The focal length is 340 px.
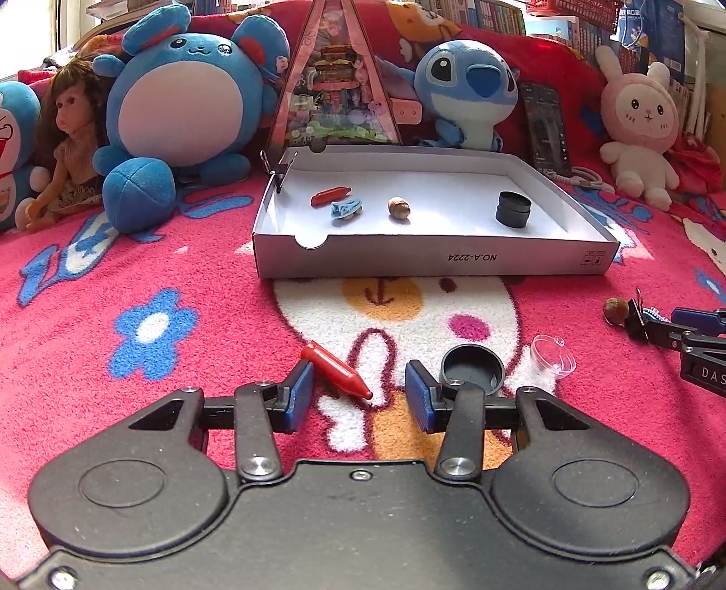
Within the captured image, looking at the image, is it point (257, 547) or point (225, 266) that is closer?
point (257, 547)

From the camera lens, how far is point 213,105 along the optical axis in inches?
12.14

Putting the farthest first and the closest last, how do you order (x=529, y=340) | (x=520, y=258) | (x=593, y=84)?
1. (x=593, y=84)
2. (x=520, y=258)
3. (x=529, y=340)

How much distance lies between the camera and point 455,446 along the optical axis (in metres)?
0.066

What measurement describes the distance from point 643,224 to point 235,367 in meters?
0.517

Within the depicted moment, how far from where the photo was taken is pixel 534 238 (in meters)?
0.221

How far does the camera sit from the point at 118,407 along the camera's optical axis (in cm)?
13.8

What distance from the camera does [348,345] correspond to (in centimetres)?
18.6

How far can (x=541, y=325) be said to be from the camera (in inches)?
7.98

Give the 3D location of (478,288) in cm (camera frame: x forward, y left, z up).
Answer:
(22.8, -8.2, -0.2)

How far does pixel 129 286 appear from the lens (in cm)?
21.5

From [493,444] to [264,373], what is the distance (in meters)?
0.120

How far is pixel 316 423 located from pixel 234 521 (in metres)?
0.107

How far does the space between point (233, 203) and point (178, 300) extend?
0.150 m

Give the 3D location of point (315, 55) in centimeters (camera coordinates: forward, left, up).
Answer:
(33.5, 5.4, 27.5)

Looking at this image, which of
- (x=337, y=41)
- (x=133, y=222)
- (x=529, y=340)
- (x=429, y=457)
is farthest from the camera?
(x=337, y=41)

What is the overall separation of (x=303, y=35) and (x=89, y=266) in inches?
12.93

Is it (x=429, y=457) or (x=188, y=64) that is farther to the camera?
(x=188, y=64)

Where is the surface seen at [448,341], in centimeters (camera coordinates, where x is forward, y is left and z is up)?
(18.9, -5.1, -3.2)

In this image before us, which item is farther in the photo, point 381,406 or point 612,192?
point 612,192

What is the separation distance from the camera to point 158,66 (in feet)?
0.859

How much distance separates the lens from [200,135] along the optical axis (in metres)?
0.322

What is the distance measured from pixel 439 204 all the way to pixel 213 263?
222 mm
